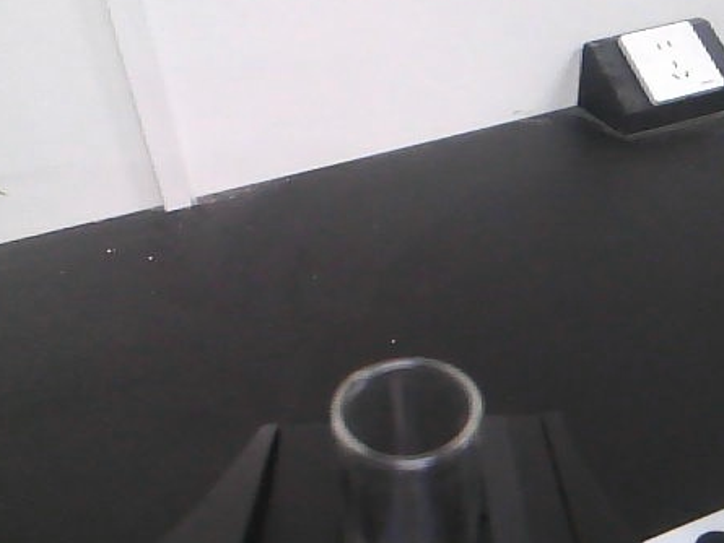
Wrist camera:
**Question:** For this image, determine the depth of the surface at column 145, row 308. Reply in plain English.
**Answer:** Estimated at 63.6cm.

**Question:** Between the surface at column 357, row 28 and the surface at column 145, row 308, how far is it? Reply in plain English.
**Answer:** I get 31.7cm.

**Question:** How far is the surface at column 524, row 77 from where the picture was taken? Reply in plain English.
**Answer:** Roughly 82.7cm from the viewpoint.

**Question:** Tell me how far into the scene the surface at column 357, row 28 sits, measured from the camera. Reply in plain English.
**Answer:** Estimated at 73.9cm.

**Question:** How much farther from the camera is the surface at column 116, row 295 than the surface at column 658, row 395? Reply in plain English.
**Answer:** Roughly 15.0cm farther from the camera.

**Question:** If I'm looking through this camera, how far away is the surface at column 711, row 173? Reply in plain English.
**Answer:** 72.4cm from the camera.

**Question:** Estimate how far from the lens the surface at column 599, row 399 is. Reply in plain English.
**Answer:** Roughly 50.7cm.

